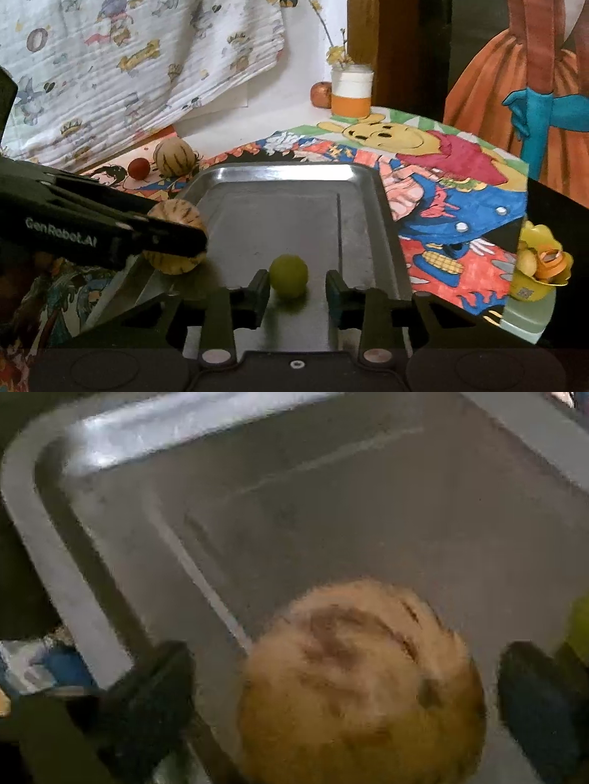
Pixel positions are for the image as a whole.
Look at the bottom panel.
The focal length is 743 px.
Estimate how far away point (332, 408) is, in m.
0.285
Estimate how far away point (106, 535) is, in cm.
21.8
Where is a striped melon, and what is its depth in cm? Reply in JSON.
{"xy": [361, 704], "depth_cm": 13.5}
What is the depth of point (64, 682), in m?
0.174
